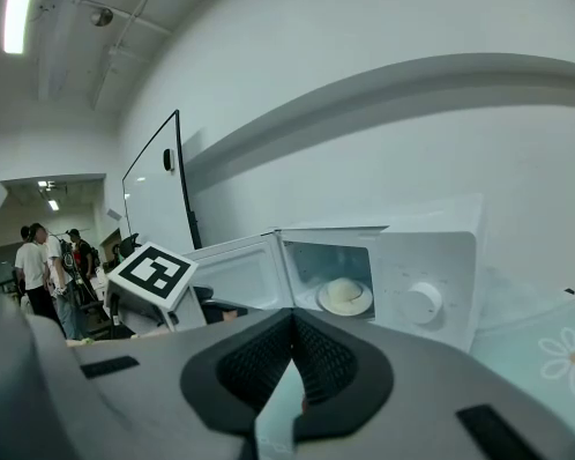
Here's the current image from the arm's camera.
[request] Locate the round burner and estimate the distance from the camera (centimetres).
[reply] No round burner in this image.
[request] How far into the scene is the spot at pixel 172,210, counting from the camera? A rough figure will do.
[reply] Approximately 86 cm.
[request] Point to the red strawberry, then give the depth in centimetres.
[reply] Red strawberry not visible.
